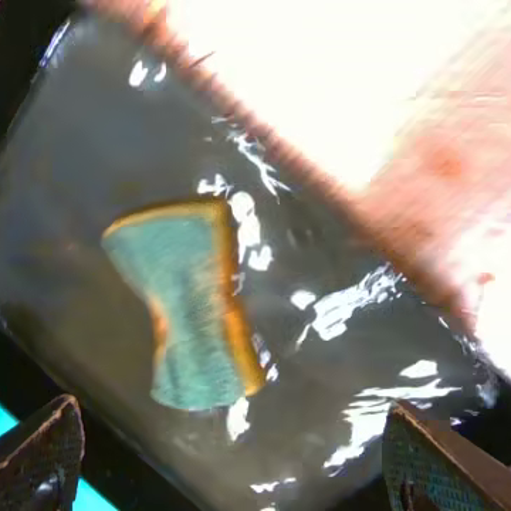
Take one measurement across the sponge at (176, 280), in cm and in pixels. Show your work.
True span ≈ 9.8 cm
Endpoints: (162, 207), (202, 409)
Apparent span = √((202 - 162)² + (409 - 207)²) = 206 px
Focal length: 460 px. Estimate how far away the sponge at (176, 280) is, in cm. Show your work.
Depth = focal length · true span / apparent span = 460 · 9.8 / 206 = 21.9 cm
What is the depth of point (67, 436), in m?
0.088
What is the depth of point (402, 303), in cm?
20.9
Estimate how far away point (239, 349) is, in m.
0.216
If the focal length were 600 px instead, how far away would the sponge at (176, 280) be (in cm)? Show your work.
Depth = focal length · true span / apparent span = 600 · 9.8 / 206 = 28.5 cm
